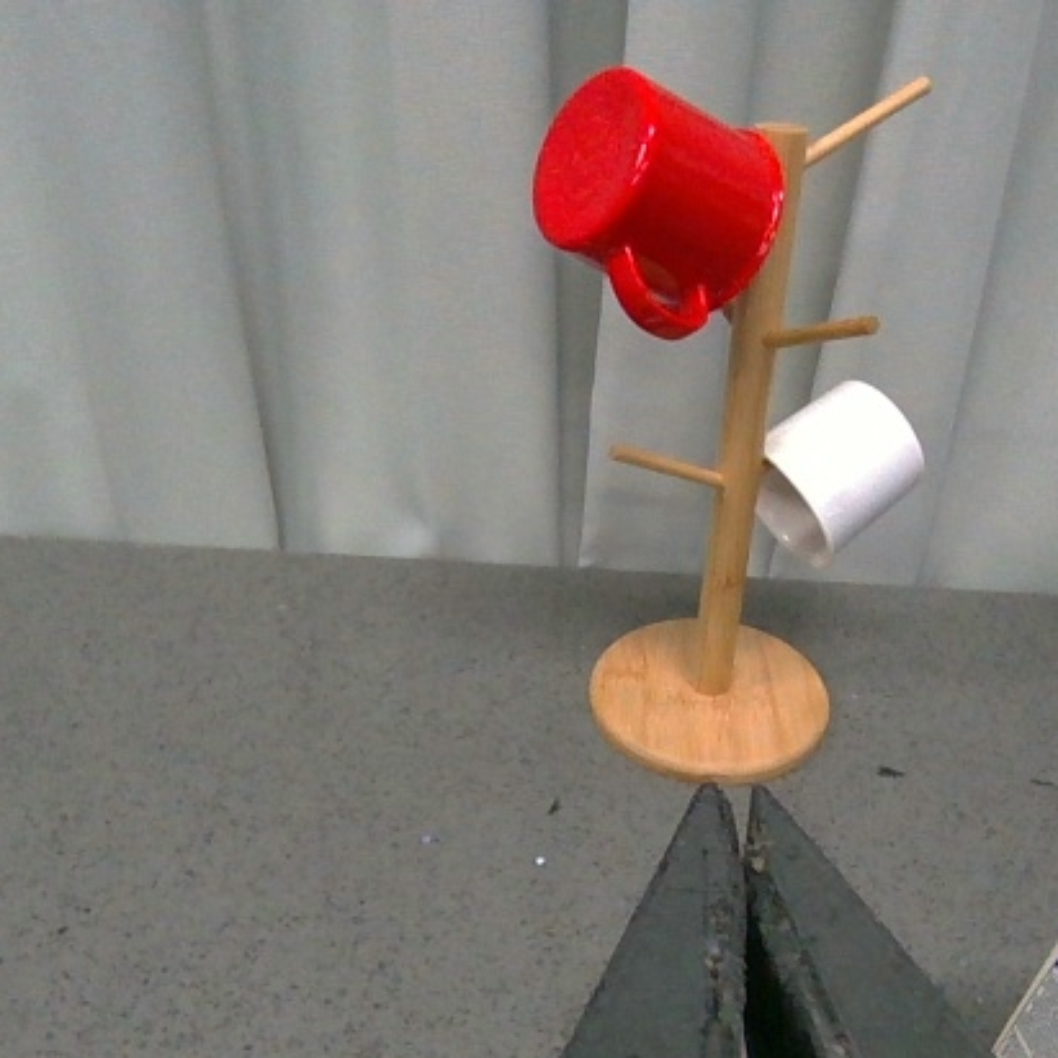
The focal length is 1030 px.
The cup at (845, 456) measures 0.063 metres across.
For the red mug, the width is 0.066 metres.
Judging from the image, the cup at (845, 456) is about 0.091 metres long.
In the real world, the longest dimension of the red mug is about 0.093 metres.
